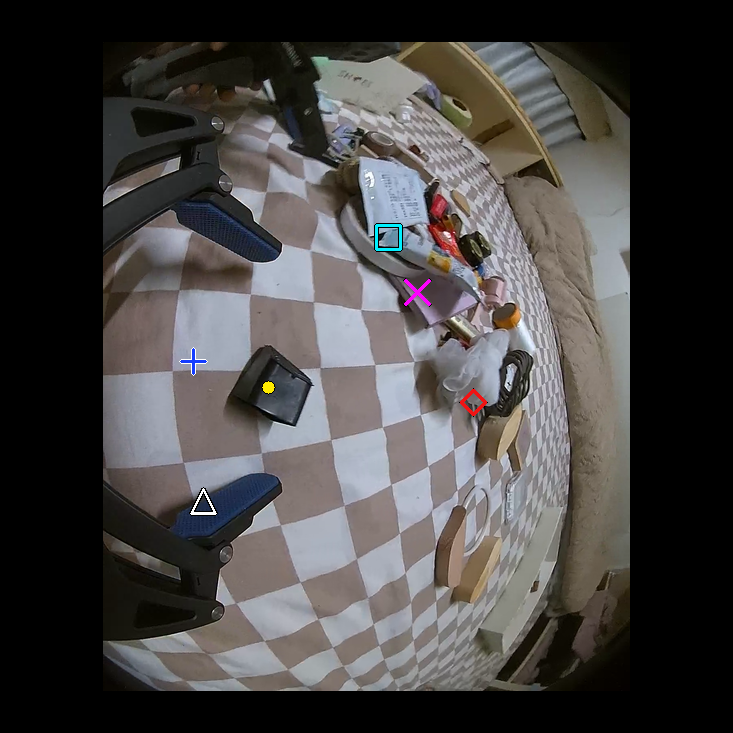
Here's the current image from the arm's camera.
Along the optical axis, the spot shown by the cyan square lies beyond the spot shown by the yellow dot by 7.5 cm.
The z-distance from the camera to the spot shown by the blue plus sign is 9.6 cm.
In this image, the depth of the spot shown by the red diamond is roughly 16.7 cm.
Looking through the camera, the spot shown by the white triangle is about 7.3 cm away.
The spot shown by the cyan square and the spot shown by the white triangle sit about 19.9 cm from each other.
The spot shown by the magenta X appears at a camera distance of 18.3 cm.
